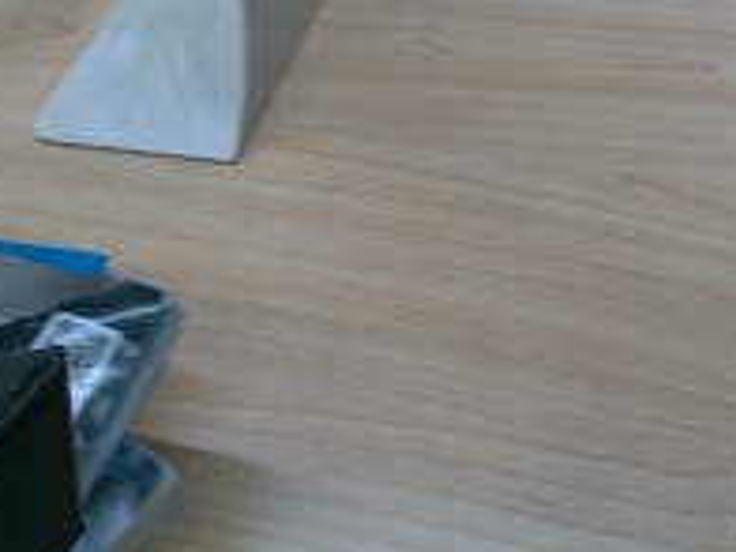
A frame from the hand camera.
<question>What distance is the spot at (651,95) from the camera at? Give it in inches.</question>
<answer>11 inches</answer>
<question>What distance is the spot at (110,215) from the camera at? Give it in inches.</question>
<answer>11 inches</answer>
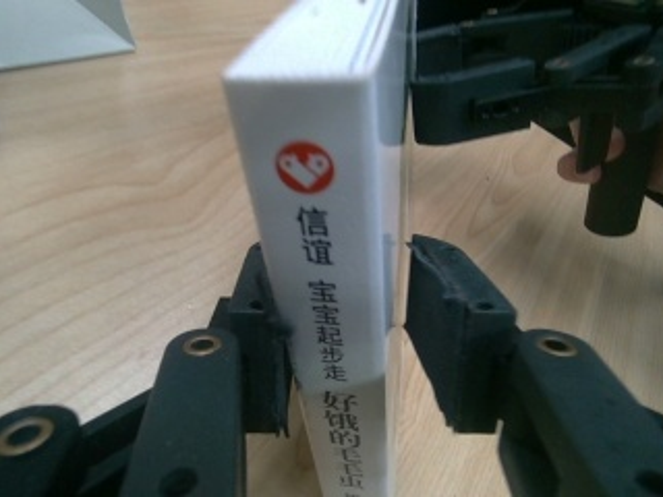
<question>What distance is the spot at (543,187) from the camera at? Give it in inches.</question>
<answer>13 inches</answer>
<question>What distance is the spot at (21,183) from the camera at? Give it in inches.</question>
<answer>6 inches</answer>
